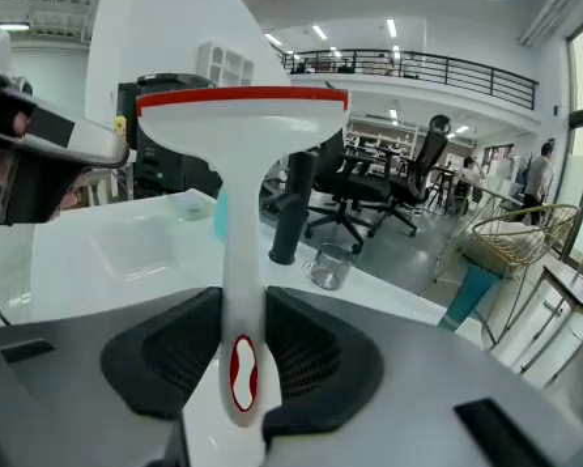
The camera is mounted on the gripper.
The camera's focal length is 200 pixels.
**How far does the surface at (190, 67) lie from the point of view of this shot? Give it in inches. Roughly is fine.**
72 inches

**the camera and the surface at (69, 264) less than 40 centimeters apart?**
Yes

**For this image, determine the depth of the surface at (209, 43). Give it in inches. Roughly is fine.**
69 inches

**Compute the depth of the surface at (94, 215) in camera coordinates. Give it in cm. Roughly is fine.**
28 centimeters

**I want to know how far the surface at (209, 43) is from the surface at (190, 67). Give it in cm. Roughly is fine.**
45 centimeters

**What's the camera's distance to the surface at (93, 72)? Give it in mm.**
666 millimeters

